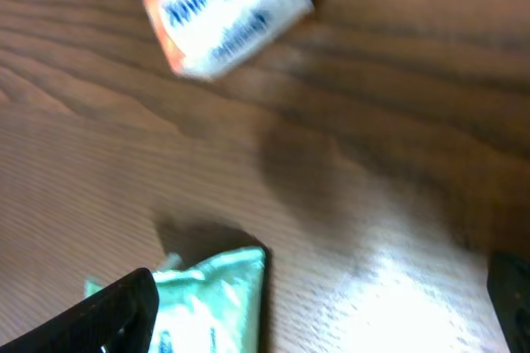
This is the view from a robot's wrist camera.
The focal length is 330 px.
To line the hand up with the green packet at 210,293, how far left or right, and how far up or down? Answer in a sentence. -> Lining the jaws up with the green packet at 210,293 requires a translation of 3.9 cm to the left and 2.3 cm down.
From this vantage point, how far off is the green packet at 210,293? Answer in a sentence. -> The range from the camera to the green packet at 210,293 is 12.4 cm.
